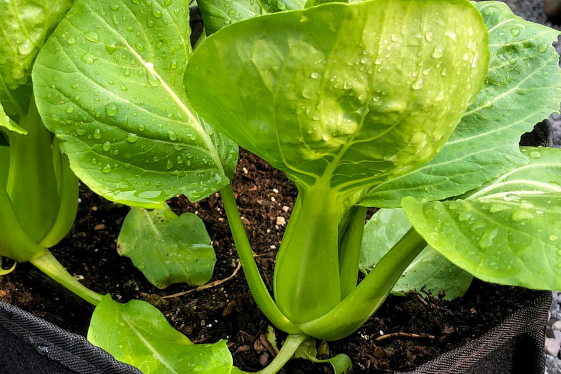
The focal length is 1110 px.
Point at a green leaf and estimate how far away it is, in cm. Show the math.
Position in the image: (344, 84)
Opposite edges: (193, 104), (486, 66)
Size in the image = sqrt((486 - 193)^2 + (104 - 66)^2) = 295 px
True size ≈ 14.3 cm
Depth = focal length * true size / size in the image = 1110 * 14.3 / 295 = 53.8 cm
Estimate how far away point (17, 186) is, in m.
0.693
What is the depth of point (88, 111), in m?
0.607
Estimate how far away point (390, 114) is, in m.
0.540
